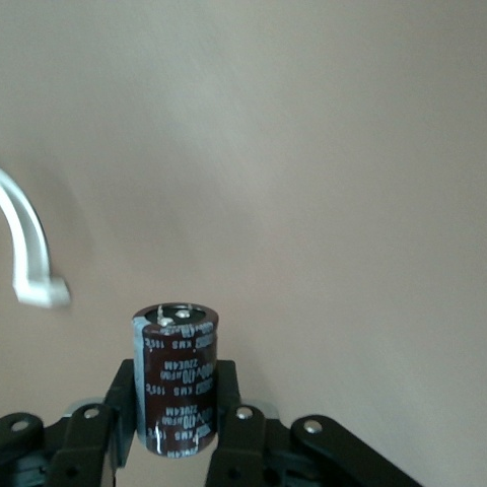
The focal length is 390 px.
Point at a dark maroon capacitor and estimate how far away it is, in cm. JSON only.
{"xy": [175, 334], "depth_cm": 12.3}
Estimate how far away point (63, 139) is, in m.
0.28
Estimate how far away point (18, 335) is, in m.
0.28
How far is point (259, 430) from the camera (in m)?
0.11
